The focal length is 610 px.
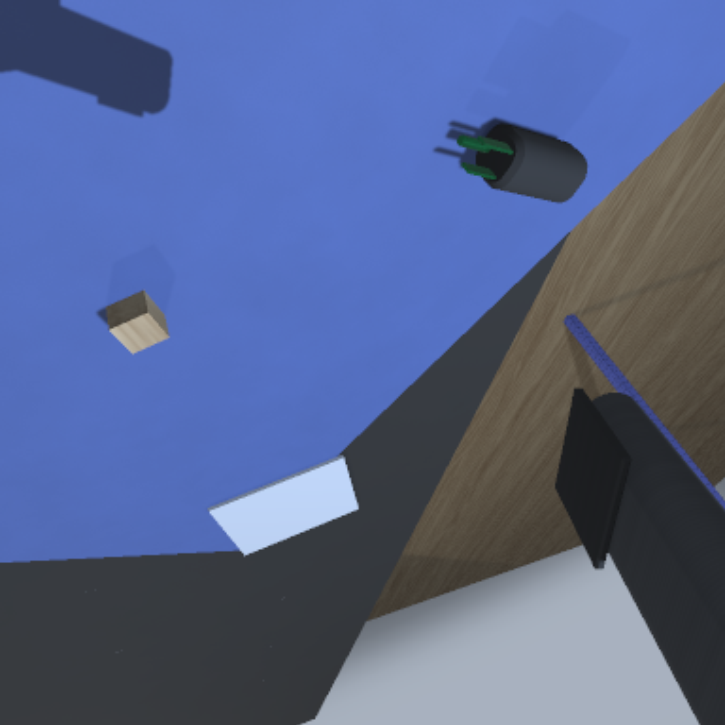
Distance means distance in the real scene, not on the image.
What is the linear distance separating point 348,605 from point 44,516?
1.546ft

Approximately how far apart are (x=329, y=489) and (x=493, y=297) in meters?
0.209

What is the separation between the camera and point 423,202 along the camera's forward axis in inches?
10.97

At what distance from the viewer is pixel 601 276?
2103mm

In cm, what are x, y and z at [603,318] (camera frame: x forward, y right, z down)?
(234.3, 92.3, -17.5)

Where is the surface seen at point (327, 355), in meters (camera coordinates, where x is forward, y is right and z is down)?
(0.346, -0.020, -0.004)

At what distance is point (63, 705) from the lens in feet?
2.159

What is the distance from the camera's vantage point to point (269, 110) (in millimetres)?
213

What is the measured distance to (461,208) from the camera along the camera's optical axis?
29.1 centimetres

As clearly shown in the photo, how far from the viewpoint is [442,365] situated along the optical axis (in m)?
0.402

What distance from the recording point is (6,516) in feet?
1.163

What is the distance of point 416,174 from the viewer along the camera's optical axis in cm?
26.3

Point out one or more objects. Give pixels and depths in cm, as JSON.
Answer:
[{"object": "tile", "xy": [287, 506], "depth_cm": 47.7}, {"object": "block", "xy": [136, 321], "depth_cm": 25.3}, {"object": "plug", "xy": [525, 163], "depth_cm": 24.4}]

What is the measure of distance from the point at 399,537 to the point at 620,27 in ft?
1.672
